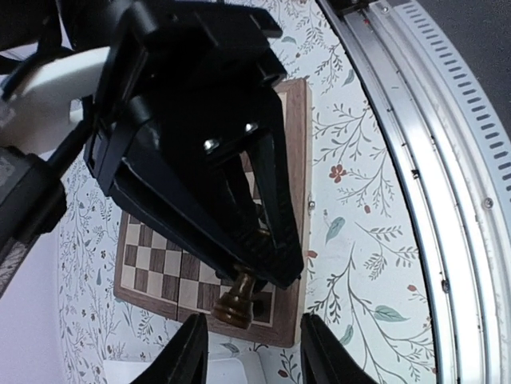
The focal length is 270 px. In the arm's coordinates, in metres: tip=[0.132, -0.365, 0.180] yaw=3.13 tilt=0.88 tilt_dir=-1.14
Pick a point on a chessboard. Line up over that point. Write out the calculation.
Chessboard: at (162, 279)
Going straight down, the gripper lands at: (258, 324)
Error right in the picture ≈ -0.207 m
Error up in the picture ≈ 0.012 m
Picture right, in the arm's axes = (cos(yaw), sin(yaw)) = (cos(3.13), sin(3.13)) = (-1.000, 0.012)
Picture up, in the arm's axes = (-sin(yaw), cos(yaw)) = (-0.012, -1.000)
Move = error right × picture right + error up × picture up = -0.207 × (-1.000, 0.012) + 0.012 × (-0.012, -1.000) = (0.207, -0.014) m
Target = tip + move = (0.132, -0.365) + (0.207, -0.014) = (0.339, -0.379) m
Length of the move = √(0.207² + (-0.014)²) = 0.207 m
Lined up already (within 0.02 m)? 0.207 ≥ 0.02, so no
